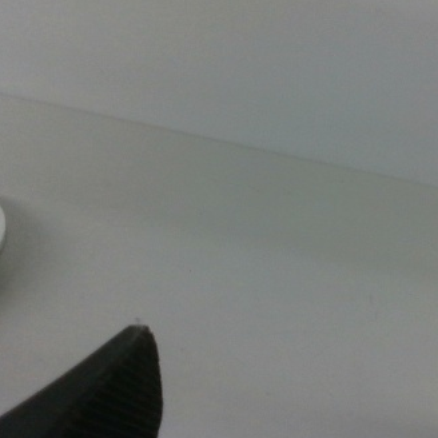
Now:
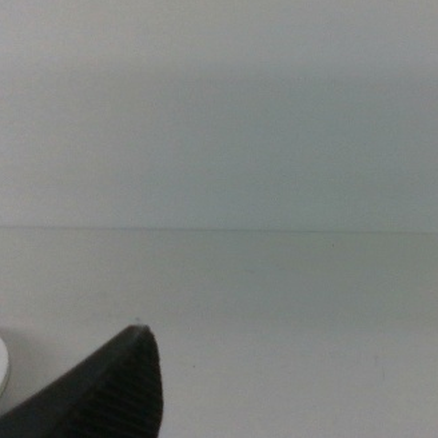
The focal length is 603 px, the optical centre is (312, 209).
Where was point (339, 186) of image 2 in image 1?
[360, 122]
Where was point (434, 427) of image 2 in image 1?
[419, 372]
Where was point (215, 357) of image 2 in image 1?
[213, 265]
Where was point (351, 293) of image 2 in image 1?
[355, 230]
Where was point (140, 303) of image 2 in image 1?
[143, 200]
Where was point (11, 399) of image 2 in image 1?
[4, 268]
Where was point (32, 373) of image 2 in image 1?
[27, 246]
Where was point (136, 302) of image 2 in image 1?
[139, 197]
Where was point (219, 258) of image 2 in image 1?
[228, 171]
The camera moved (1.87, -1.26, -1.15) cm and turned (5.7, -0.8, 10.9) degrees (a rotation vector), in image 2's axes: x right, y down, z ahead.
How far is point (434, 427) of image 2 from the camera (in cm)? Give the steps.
Same point in image 1: (419, 372)
Lens distortion: small
Without the rotation = (419, 372) rotated by (-5.7, 0.8, -10.9) degrees = (467, 413)
Disparity in x = 467 − 434 = 33 px
Pixels from centre = 467 − 312 = 155 px
Depth = (focal length × move right − pixels from centre × move ahead) ÷ disparity = (603 × 1.87 − 155 × (-1.15)) ÷ 33 = (1127.61 − (-178.25)) ÷ 33 = 1305.86 ÷ 33 = 39.6 cm
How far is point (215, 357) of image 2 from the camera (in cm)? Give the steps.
Same point in image 1: (213, 265)
Lens distortion: small
Without the rotation = (213, 265) rotated by (-5.7, 0.8, -10.9) degrees = (238, 343)
Disparity in x = 238 − 215 = 23 px
Pixels from centre = 238 − 312 = -74 px
Depth = (focal length × move right − pixels from centre × move ahead) ÷ disparity = (603 × 1.87 − (-74) × (-1.15)) ÷ 23 = (1127.61 − 85.1) ÷ 23 = 1042.51 ÷ 23 = 45.3 cm
